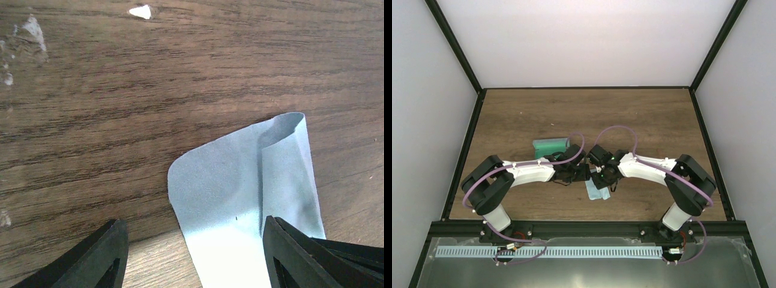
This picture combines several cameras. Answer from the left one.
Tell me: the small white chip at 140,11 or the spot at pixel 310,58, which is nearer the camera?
small white chip at 140,11
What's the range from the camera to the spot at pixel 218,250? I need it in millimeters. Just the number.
120
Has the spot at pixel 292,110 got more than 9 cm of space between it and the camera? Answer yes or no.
yes
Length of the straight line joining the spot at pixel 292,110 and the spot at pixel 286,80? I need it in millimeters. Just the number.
17
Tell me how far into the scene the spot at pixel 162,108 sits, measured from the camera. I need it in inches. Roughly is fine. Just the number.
4
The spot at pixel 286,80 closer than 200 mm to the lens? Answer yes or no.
yes
